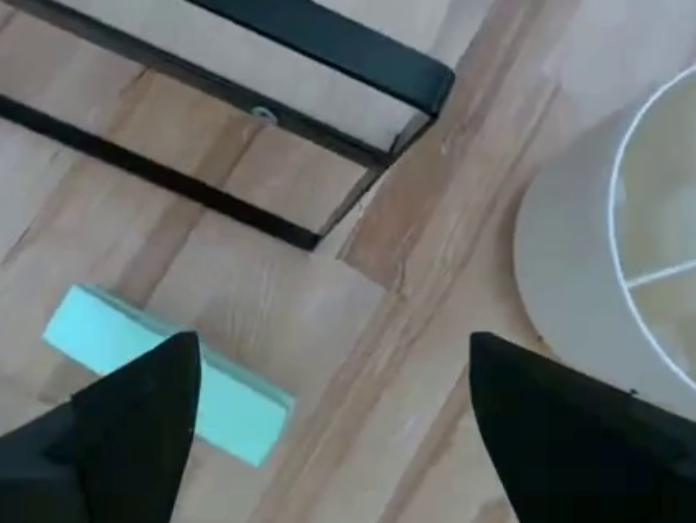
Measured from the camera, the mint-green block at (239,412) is 212 mm away.
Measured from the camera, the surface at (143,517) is 74 mm away.
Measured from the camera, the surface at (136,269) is 259 mm away.
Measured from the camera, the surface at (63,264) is 251 mm away.
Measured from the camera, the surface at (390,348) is 283 mm away.
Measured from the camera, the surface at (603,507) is 71 mm away.
